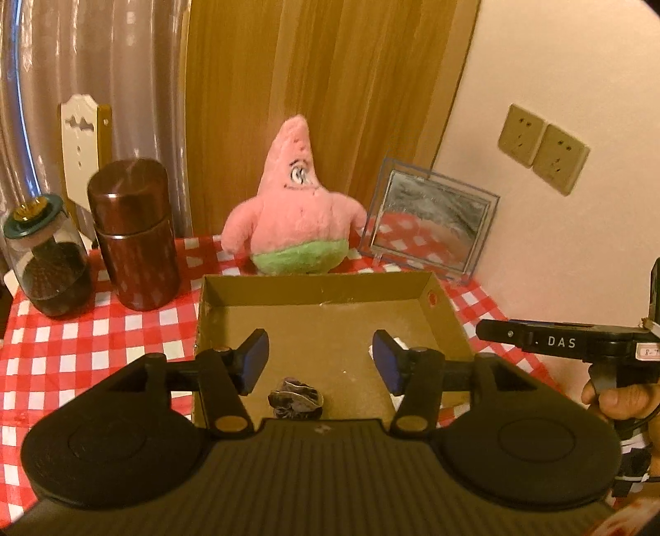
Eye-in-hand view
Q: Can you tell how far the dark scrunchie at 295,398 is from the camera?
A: 0.292 meters
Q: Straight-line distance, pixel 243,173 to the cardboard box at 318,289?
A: 0.231 meters
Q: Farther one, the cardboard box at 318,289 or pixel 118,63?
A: pixel 118,63
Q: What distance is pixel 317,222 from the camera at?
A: 0.420 meters
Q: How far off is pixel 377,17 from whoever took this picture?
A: 0.374 meters
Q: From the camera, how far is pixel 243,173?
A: 0.490 meters
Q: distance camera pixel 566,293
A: 0.378 meters
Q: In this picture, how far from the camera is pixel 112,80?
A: 0.858 meters
